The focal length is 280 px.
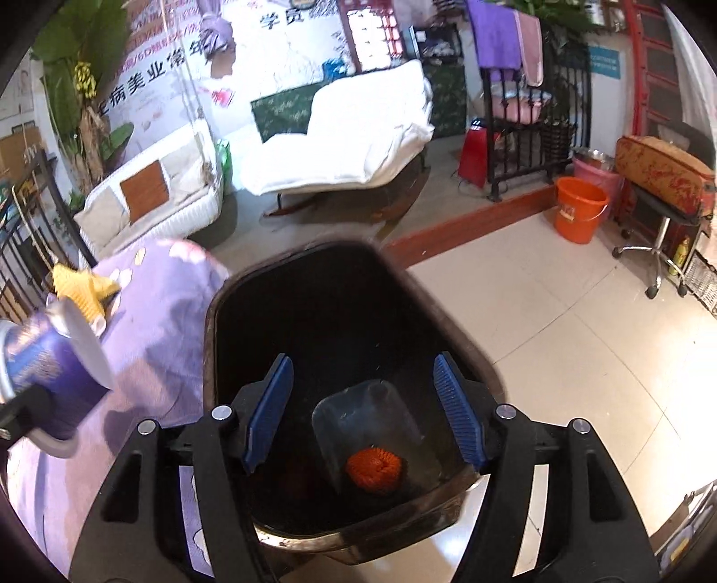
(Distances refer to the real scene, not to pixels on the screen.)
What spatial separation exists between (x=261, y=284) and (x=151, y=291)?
142mm

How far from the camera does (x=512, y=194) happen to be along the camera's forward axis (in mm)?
1205

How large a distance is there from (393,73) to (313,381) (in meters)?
1.710

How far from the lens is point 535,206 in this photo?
126.0 cm

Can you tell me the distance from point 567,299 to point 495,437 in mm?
1089

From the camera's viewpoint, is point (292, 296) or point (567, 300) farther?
point (567, 300)

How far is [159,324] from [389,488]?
14.76 inches

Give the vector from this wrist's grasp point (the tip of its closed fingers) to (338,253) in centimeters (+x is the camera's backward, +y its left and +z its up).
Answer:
(-19.8, 3.3, 8.0)

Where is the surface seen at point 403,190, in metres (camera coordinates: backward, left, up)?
(-1.326, -0.194, 0.502)

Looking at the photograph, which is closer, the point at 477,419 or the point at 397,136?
the point at 477,419

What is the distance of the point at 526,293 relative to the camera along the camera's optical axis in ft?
3.047

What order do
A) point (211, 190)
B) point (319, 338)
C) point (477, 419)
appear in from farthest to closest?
1. point (211, 190)
2. point (319, 338)
3. point (477, 419)

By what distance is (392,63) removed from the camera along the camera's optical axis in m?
1.934

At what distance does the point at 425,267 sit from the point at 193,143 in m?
1.561

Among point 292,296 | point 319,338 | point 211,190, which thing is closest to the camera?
point 292,296

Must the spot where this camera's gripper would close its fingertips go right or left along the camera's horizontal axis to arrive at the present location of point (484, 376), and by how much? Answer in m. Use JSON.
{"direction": "right", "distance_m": 0.077}

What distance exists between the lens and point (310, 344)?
1.300 feet

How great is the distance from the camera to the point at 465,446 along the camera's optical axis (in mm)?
71

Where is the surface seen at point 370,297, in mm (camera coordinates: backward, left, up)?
(-346, -7, -9)

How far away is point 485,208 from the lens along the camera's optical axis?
116.4 centimetres

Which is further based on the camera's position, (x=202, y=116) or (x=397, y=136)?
(x=202, y=116)

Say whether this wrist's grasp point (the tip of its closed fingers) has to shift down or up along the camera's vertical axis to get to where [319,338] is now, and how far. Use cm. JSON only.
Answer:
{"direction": "down", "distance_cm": 3.4}

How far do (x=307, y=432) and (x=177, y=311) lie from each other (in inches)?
12.44

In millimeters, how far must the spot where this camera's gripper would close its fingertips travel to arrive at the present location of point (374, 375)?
374

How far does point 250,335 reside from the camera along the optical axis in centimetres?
32.0

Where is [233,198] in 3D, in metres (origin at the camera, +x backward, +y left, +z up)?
(-2.035, 1.097, 0.759)

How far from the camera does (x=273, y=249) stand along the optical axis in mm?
1254
